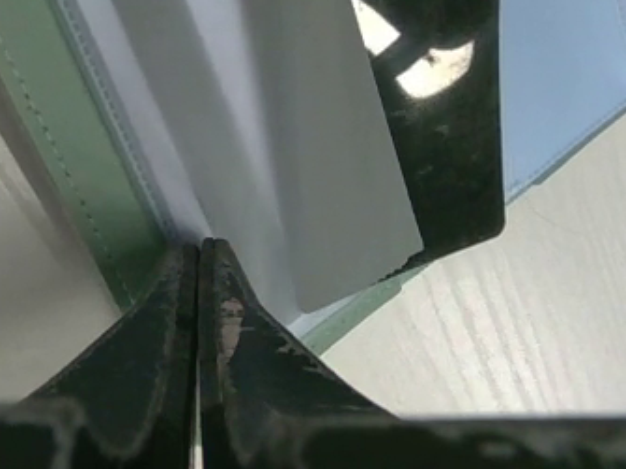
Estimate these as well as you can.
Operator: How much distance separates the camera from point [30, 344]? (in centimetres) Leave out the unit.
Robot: 14.0
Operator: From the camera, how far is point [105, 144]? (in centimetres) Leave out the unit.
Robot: 13.7
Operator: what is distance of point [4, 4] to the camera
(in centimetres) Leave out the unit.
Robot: 12.2
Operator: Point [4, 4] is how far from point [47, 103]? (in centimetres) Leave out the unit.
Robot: 1.8
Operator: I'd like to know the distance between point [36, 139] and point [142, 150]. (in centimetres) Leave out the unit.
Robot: 1.9
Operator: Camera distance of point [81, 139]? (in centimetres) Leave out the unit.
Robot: 13.4
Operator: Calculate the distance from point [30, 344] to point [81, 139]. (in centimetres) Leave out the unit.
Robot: 3.8
